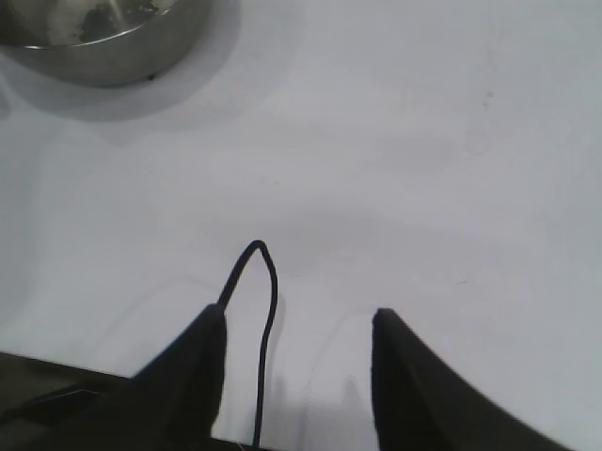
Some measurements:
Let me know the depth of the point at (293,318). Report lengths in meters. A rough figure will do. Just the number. 0.28
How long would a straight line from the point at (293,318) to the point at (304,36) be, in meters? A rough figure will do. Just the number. 0.21
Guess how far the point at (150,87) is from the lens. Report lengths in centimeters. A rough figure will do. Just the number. 35
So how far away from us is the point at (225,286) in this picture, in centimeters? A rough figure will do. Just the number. 29
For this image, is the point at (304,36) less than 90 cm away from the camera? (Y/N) Y
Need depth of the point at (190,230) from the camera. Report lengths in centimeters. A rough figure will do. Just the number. 30
